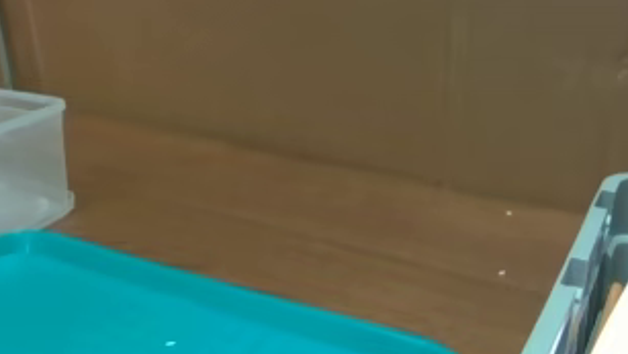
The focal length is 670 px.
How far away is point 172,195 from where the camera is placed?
0.660 m

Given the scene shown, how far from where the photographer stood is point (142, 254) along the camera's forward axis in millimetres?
545

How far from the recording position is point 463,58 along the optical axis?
62.7 cm

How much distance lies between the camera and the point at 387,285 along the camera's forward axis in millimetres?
500

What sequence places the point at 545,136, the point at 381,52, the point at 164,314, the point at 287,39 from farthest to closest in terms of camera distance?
the point at 287,39 > the point at 381,52 > the point at 545,136 > the point at 164,314

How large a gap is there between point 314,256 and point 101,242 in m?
0.185

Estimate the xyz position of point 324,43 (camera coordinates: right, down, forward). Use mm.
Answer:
(10, -137, 699)

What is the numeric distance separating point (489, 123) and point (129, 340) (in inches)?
15.22

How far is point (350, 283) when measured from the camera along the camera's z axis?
50.3 centimetres

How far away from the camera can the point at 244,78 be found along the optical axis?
76.8cm

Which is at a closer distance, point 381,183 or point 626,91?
point 626,91

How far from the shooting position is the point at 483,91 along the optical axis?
627mm

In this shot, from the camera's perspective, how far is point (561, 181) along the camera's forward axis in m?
0.618

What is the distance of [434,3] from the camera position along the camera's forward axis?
0.624m

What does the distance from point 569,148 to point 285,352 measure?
337 millimetres

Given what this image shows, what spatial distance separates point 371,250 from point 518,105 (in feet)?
0.648

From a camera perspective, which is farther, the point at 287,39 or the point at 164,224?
the point at 287,39

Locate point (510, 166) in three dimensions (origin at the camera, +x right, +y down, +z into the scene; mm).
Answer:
(185, -9, 637)

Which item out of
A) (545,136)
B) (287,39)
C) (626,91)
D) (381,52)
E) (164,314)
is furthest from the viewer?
(287,39)

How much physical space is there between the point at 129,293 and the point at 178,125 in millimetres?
398

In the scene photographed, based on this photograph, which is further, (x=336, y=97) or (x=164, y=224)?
(x=336, y=97)

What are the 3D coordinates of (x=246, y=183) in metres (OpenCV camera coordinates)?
(-0.070, 0.007, 0.687)

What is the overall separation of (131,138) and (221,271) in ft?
1.196
